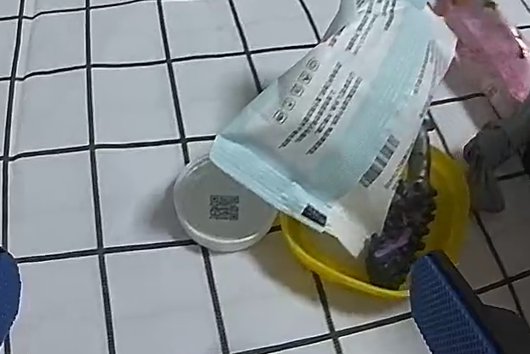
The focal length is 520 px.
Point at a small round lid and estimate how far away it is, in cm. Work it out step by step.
Pixel: (222, 215)
Edge pixels: (176, 180), (257, 242)
Span in the image = √((257 - 176)² + (242 - 180)²) = 102 px
Real span ≈ 4.0 cm
Distance = focal length × real span / span in the image = 520 × 4.0 / 102 = 20.4 cm
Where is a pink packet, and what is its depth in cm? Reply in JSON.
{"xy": [497, 57], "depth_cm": 22.4}
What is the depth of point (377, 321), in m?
0.172
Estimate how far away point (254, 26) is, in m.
0.267
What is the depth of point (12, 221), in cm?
19.2
